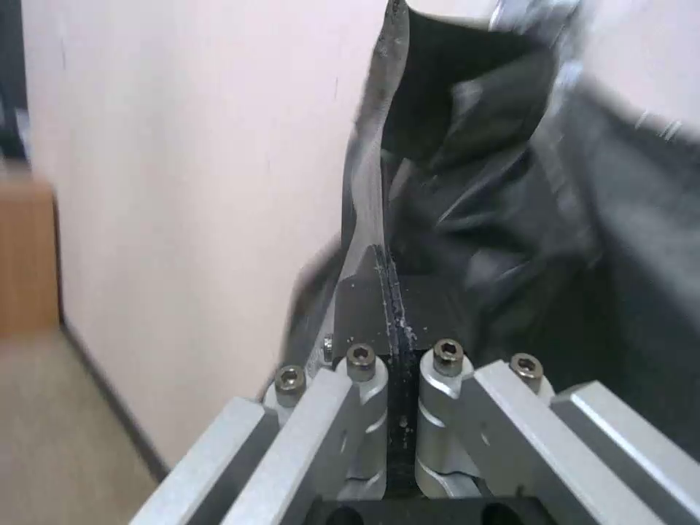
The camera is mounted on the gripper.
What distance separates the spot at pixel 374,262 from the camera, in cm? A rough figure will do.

14 centimeters

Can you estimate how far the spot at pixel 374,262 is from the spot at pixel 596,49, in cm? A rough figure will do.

29 centimeters

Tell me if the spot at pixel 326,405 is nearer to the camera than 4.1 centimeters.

no

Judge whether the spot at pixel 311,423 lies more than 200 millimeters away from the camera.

no

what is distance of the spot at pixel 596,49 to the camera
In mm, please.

294 millimeters

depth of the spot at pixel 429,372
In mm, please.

93 millimeters

